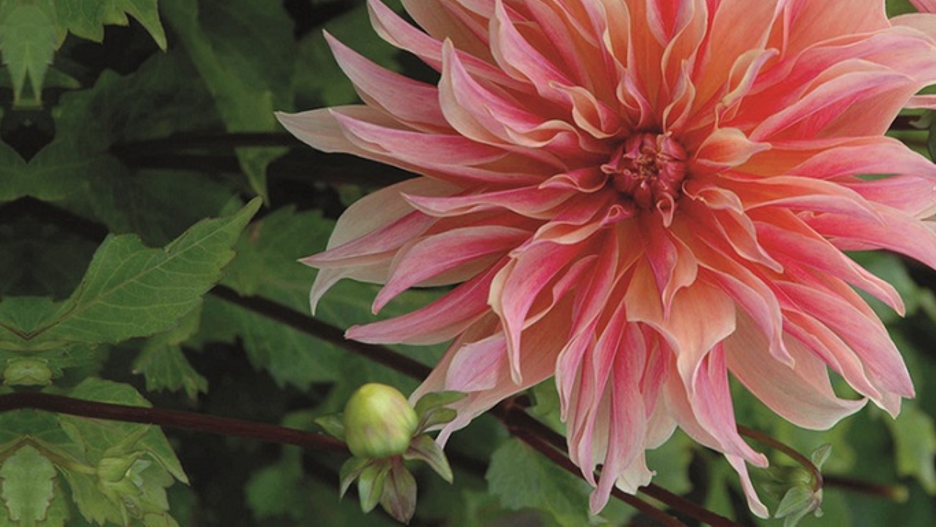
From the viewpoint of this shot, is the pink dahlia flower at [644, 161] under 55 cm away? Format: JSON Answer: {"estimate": true}
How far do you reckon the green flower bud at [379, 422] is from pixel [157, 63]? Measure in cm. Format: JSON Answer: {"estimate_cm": 14.8}
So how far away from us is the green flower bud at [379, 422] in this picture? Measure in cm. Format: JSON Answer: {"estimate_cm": 39.2}
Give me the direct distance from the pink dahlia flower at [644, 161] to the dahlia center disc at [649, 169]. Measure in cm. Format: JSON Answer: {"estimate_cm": 0.2}
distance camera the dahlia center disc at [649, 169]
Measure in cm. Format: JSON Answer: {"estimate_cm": 41.7}
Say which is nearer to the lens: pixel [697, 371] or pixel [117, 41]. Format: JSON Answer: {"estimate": "pixel [697, 371]"}
